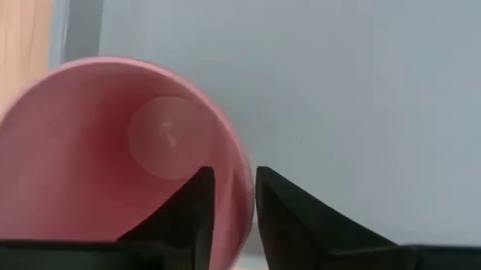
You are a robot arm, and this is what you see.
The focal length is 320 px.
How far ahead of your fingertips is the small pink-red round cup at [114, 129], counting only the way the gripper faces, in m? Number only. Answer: 0.046
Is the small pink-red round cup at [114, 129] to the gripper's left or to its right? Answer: left
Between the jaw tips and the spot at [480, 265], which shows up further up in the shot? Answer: the jaw tips
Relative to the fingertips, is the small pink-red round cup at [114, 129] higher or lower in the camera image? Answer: higher
